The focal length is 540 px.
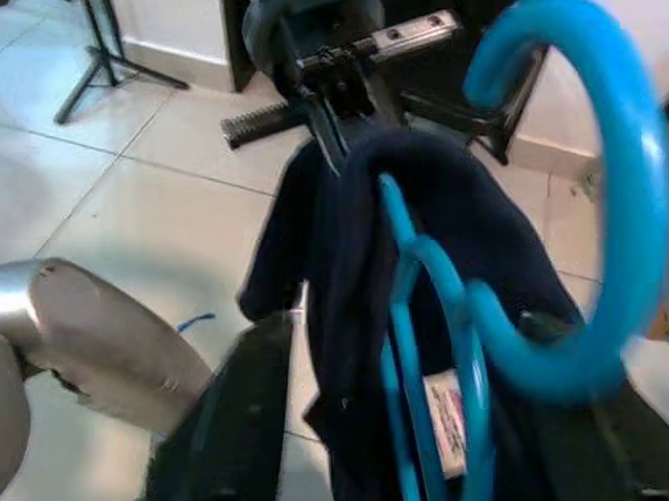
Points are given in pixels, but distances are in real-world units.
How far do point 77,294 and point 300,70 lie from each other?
28.7cm

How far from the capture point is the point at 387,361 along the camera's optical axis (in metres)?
0.184

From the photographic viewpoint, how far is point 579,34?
6.7 cm

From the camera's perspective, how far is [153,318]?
1.595 feet

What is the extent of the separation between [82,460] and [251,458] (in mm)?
972

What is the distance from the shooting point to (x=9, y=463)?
1.131 feet

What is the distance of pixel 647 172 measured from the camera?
0.206 feet

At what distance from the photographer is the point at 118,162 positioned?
1.312 metres

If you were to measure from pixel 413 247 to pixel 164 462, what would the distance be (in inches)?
3.44

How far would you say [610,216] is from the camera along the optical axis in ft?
0.219

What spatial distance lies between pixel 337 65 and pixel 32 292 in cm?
29.8

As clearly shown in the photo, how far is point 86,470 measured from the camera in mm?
889

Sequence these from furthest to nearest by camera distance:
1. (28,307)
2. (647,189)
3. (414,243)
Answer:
(28,307) → (414,243) → (647,189)

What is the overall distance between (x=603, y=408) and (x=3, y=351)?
38.3cm

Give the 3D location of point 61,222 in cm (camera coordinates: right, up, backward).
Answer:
(-59.9, 6.2, -120.5)

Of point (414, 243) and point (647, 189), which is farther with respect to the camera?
point (414, 243)

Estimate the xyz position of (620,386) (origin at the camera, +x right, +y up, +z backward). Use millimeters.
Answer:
(39, -19, -70)

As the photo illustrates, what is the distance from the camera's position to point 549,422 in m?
0.072

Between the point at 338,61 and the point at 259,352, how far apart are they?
16.6cm

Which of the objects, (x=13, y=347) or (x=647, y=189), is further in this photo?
(x=13, y=347)

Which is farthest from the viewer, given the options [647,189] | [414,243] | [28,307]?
[28,307]

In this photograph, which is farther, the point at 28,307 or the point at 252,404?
the point at 28,307

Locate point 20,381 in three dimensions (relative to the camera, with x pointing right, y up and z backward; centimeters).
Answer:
(-21.1, -8.9, -37.0)
